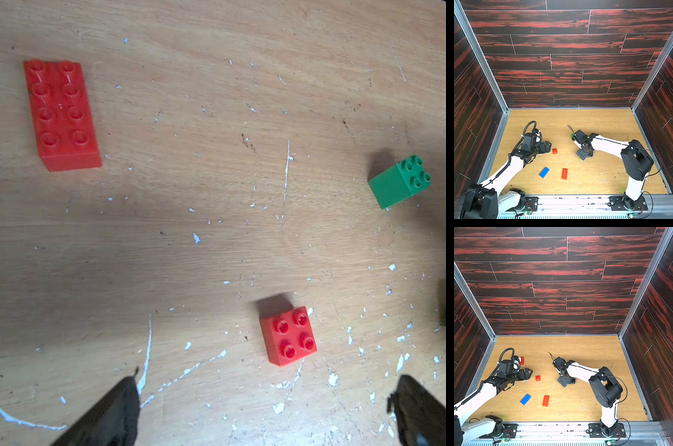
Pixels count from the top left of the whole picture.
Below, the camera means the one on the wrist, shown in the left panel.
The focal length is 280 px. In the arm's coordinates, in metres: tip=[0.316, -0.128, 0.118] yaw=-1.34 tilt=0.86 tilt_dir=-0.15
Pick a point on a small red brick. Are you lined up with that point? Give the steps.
Small red brick: at (287, 335)
Spot straight below the gripper: (197, 358)
Offset right in the image ≈ 0.059 m
Offset up in the image ≈ 0.014 m
Image right, in the arm's axes = (cos(yaw), sin(yaw)) = (cos(-1.34), sin(-1.34)) = (0.229, -0.973)
Image up, in the arm's axes = (-sin(yaw), cos(yaw)) = (0.973, 0.229)
Move = offset right × image right + offset up × image up = 0.059 × (0.229, -0.973) + 0.014 × (0.973, 0.229) = (0.027, -0.054) m
Goal = tip + move = (0.316, -0.128) + (0.027, -0.054) = (0.343, -0.182) m
Length of the move = √(0.027² + (-0.054)²) = 0.060 m
Lined up (within 0.02 m)? 0.060 ≥ 0.02, so no
